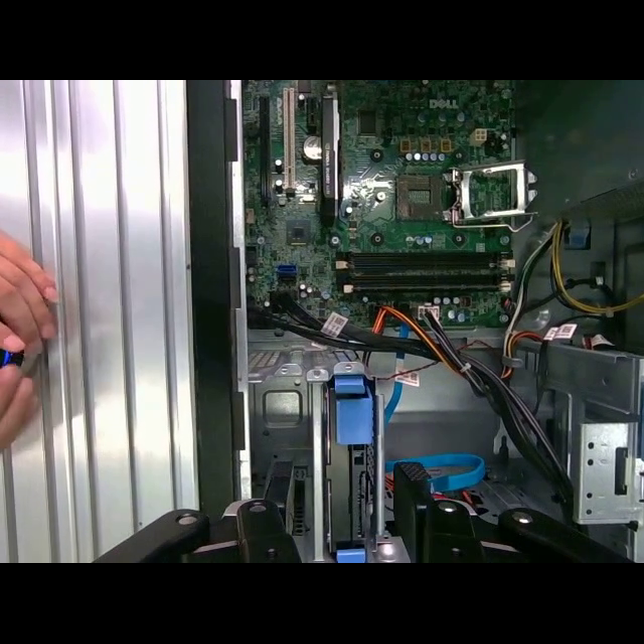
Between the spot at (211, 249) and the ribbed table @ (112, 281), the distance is 22.2 cm.
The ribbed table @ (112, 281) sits 37.3 cm from the camera.
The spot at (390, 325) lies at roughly 34.6 cm from the camera.
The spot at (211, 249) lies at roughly 20.2 cm from the camera.
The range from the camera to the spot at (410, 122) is 35.7 cm.
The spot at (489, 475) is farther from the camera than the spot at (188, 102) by 19.2 cm.
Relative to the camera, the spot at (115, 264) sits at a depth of 37.3 cm.
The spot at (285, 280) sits 35.6 cm from the camera.
